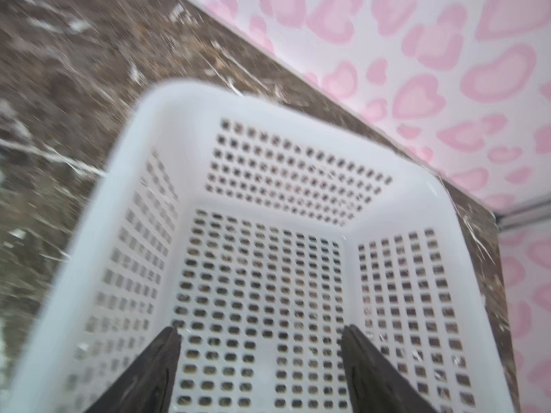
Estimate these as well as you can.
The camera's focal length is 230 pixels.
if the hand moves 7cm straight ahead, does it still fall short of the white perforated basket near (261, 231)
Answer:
Yes
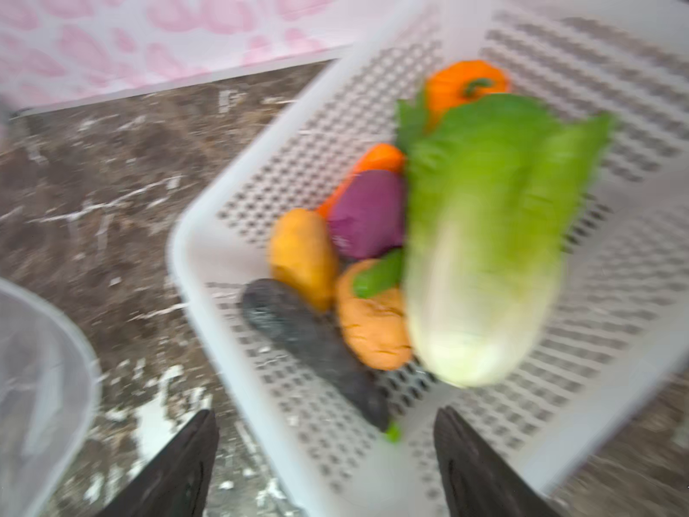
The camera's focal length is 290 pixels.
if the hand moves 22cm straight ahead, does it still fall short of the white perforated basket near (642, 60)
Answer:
No
